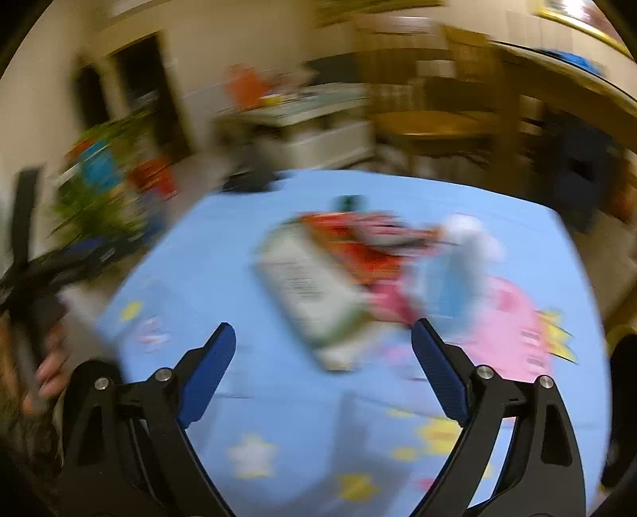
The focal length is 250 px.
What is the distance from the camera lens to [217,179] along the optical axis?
5.833 feet

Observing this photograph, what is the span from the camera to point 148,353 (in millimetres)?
207

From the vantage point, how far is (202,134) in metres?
2.669

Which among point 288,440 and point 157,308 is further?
point 157,308

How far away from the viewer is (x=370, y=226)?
238 millimetres

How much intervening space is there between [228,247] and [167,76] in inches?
135.22

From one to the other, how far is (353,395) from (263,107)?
1.790 meters

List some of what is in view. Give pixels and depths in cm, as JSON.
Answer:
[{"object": "carton", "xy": [315, 290], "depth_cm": 20.9}]

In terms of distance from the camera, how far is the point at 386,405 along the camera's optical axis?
14.7 centimetres

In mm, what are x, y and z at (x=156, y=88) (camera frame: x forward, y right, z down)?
(2110, -2205, -2231)

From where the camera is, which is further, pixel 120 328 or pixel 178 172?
pixel 178 172

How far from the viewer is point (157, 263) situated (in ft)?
1.065

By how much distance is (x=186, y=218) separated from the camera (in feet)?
1.345

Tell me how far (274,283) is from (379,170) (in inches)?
40.37

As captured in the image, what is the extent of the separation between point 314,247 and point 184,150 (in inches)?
141.08

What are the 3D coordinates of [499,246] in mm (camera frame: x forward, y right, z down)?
(232, 207, -11)

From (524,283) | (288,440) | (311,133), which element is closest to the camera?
(288,440)

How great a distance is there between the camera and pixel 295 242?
246mm
